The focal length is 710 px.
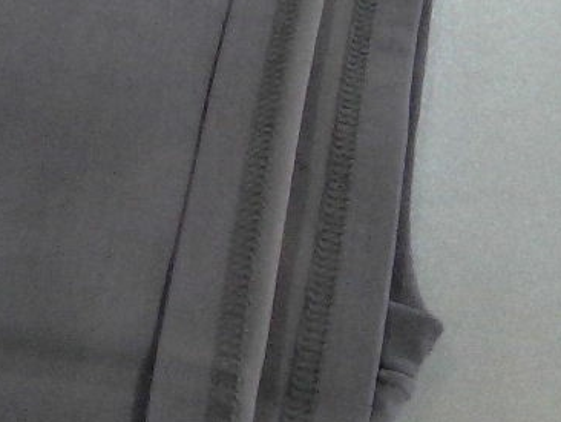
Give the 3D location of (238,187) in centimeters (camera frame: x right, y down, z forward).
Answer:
(-1.2, -0.6, 19.4)

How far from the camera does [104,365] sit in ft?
0.55

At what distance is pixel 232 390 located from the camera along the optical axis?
175 mm

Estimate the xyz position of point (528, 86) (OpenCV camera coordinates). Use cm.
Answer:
(8.0, -4.0, 24.2)

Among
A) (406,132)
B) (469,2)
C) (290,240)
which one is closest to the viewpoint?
(290,240)

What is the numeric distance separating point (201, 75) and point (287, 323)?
74mm

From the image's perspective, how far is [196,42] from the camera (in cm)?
20.7

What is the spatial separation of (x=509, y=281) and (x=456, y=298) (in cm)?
1.9

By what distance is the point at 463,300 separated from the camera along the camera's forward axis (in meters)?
0.21

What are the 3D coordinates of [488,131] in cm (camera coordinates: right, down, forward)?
(6.5, -2.5, 23.1)

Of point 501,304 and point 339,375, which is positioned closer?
point 339,375

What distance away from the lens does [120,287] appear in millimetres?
175

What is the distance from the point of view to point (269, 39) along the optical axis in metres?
0.21

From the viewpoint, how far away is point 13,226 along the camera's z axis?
17.2 cm

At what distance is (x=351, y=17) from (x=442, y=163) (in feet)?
0.17

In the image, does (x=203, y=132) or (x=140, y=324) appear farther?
(x=203, y=132)

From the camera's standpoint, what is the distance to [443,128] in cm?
22.6

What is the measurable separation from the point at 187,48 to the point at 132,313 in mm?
79

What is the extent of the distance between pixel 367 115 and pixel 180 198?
0.06 metres

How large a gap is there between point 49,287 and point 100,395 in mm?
29

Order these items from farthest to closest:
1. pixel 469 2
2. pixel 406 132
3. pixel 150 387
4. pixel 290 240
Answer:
pixel 469 2 → pixel 406 132 → pixel 290 240 → pixel 150 387

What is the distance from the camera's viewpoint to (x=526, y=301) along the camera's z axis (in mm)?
214
